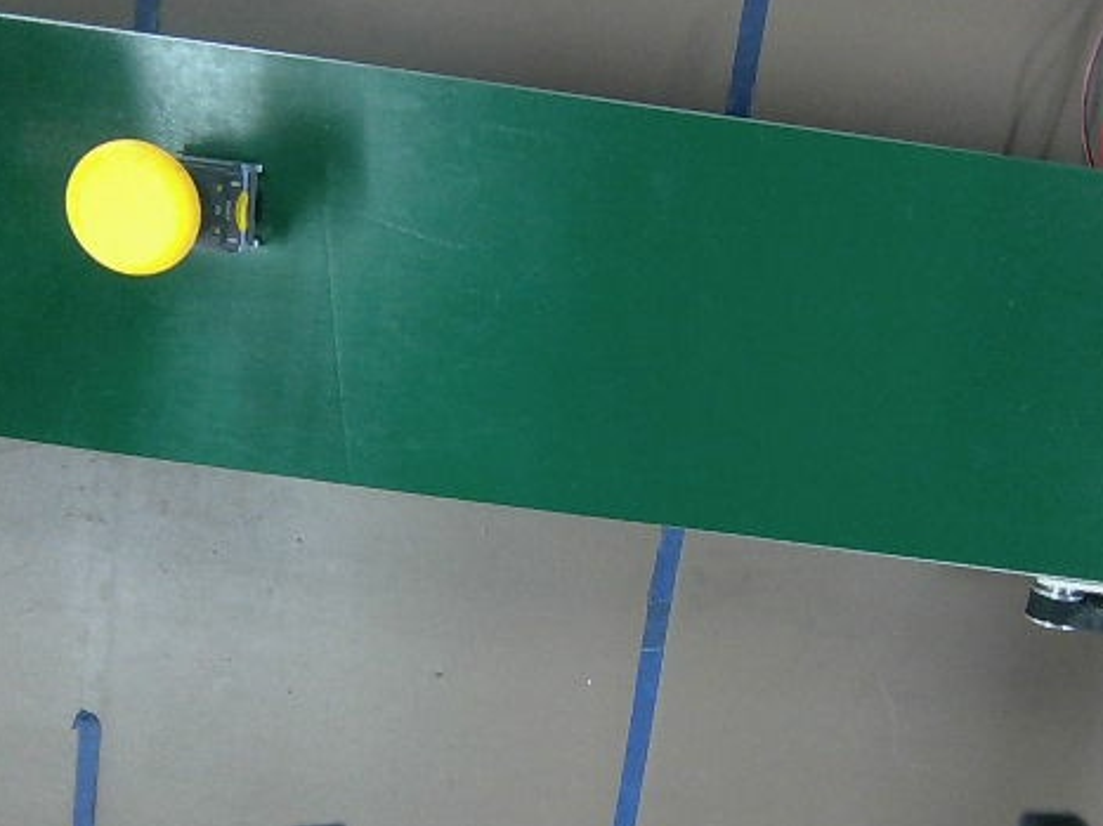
Estimate the yellow button at (131, 197)'s real width, not how big it looks in the image. Answer in cm. 3.9
Report the depth value at the yellow button at (131, 197). Answer in cm. 34.3
